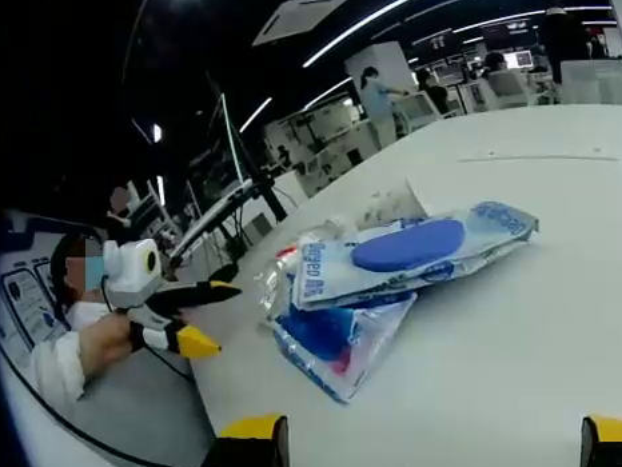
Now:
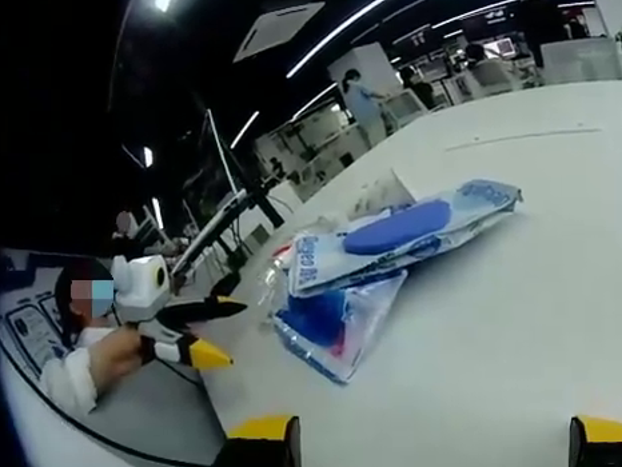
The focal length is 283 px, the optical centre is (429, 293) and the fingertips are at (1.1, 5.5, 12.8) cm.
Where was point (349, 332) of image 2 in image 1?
[354, 354]
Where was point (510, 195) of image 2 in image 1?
[527, 225]
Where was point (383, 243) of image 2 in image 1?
[394, 261]
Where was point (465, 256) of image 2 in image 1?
[478, 282]
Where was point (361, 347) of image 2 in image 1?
[365, 368]
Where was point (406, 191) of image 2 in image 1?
[419, 205]
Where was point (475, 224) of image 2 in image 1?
[490, 252]
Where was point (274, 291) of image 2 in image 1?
[275, 294]
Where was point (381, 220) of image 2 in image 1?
[391, 234]
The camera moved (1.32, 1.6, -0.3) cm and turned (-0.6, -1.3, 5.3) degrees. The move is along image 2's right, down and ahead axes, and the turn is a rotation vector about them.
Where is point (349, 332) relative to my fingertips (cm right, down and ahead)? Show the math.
In image 1: (354, 354)
Lens distortion: small
Without the rotation = (354, 354) rotated by (0.6, 1.3, -5.3) degrees = (367, 357)
Shift in y = 357 − 332 = 25 px
Pixels from centre = 357 − 293 = 64 px
Depth = (focal length × move down − pixels from centre × move ahead) ÷ shift = (283 × 1.6 − 64 × (-0.3)) ÷ 25 = (452.8 − (-19.2)) ÷ 25 = 472 ÷ 25 = 18.9 cm
Right of the camera ≈ -5.6 cm
Down from the camera ≈ 2.7 cm
From the fingertips = (right, down, depth) − fingertips = (-5.6, 2.7, 18.9) − (1.1, 5.5, 12.8) = (-6.7, -2.8, 6.1) cm
Would the fingertips close on that exact spot? no
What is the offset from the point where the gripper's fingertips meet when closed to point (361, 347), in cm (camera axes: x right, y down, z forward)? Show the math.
In image 1: (365, 368)
Lens distortion: small
Without the rotation = (365, 368) rotated by (0.6, 1.3, -5.3) degrees = (379, 370)
Shift in y = 370 − 347 = 23 px
Pixels from centre = 370 − 293 = 77 px
Depth = (focal length × move down − pixels from centre × move ahead) ÷ shift = (283 × 1.6 − 77 × (-0.3)) ÷ 23 = (452.8 − (-23.1)) ÷ 23 = 475.9 ÷ 23 = 20.7 cm
Right of the camera ≈ -5.2 cm
Down from the camera ≈ 4.1 cm
From the fingertips = (right, down, depth) − fingertips = (-5.2, 4.1, 20.7) − (1.1, 5.5, 12.8) = (-6.3, -1.4, 7.9) cm
Would the fingertips close on that exact spot? no
